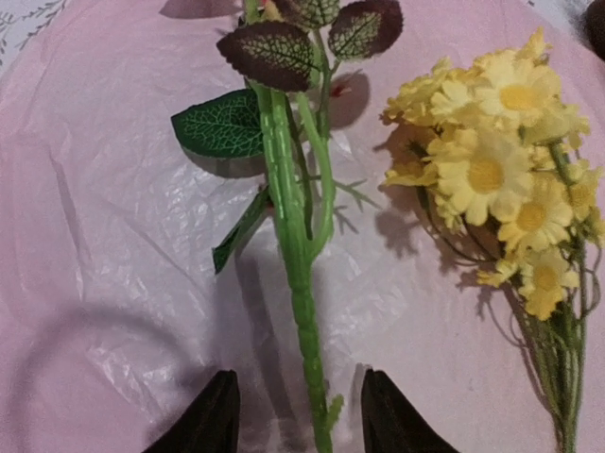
Which is closer to where the photo was taken from, the surface at column 398, row 70 or the surface at column 294, row 418?
surface at column 294, row 418
From the camera, how far is the surface at column 210, row 90? In centimetres, please. Number only.
10.9
How far is the surface at column 233, row 355 to the surface at column 333, row 391? In centimetres, please. Number only.
3.6
Say the depth of the surface at column 233, row 355. In centimetres, please. Number only.
9.7
The surface at column 224, row 298 closer than 20 cm to the lens?
Yes.
